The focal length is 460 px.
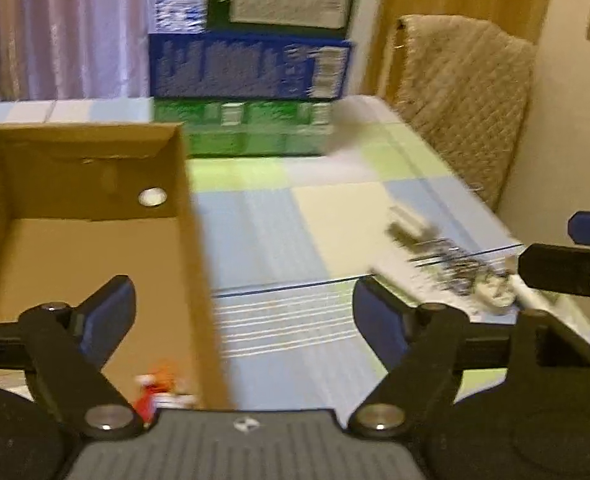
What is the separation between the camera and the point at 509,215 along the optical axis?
120.7 centimetres

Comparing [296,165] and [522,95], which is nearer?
[296,165]

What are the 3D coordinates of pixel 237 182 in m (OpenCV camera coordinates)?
(-0.078, -0.078, 0.626)

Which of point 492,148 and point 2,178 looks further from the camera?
point 492,148

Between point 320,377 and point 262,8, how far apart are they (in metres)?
0.434

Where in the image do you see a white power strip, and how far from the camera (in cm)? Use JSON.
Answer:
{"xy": [493, 293], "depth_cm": 50.9}

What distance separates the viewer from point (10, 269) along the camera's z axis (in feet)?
1.400

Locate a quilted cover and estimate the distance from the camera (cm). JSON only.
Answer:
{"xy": [462, 94], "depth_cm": 92.3}

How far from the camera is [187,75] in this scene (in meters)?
0.555

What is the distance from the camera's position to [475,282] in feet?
1.715

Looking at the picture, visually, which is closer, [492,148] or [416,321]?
[416,321]

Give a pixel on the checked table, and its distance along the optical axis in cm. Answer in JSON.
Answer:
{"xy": [307, 212], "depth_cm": 60.5}

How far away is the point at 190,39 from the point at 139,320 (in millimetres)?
341

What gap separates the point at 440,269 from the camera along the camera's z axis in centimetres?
55.8

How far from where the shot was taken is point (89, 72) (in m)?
1.461

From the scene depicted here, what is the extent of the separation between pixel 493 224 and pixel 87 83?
1.445 metres

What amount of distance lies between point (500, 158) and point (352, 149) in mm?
536

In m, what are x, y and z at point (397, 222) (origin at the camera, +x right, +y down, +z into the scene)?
(0.127, -0.019, 0.567)

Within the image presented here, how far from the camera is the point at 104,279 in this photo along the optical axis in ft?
1.482

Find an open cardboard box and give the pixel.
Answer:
(195, 212)

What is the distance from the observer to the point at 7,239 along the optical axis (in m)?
0.455
